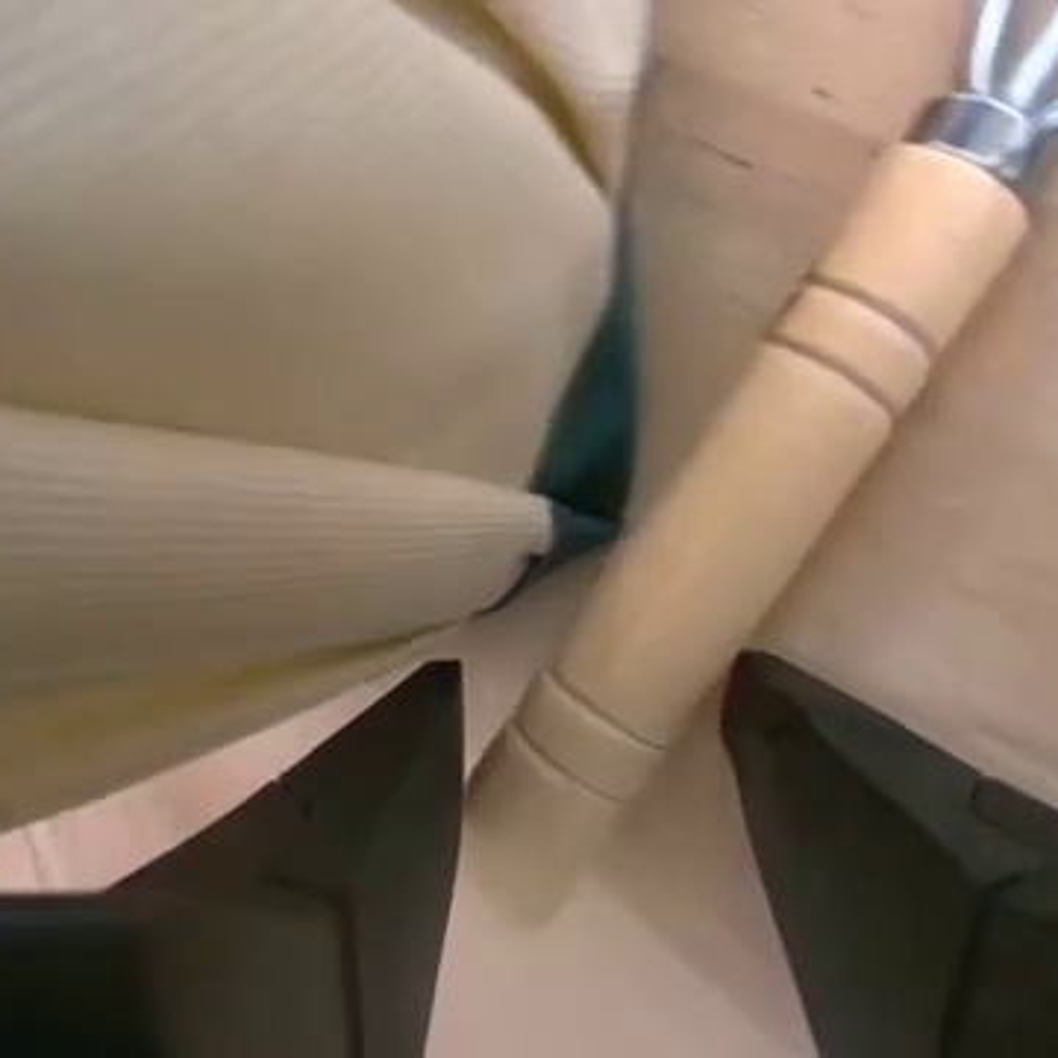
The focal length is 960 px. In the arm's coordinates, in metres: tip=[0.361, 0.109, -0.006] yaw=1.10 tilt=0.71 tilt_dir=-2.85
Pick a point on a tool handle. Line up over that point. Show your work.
Tool handle: at (700, 568)
Going straight down, the gripper lands at: (612, 695)
Gap right in the picture ~ 0.013 m
Gap up in the picture ~ 0.014 m
Picture right, in the arm's axes = (cos(yaw), sin(yaw)) = (cos(1.10), sin(1.10)) = (0.454, 0.891)
Picture up, in the arm's axes = (-sin(yaw), cos(yaw)) = (-0.891, 0.454)
Move = gap right * picture right + gap up * picture up = 0.013 * (0.454, 0.891) + 0.014 * (-0.891, 0.454) = (-0.007, 0.018) m
New position = tip + move = (0.361, 0.109) + (-0.007, 0.018) = (0.354, 0.127) m
Length of the move = sqrt((-0.007)**2 + 0.018**2) = 0.019 m
Lined up to begin with (within 0.02 m)? 0.019 < 0.02, so yes
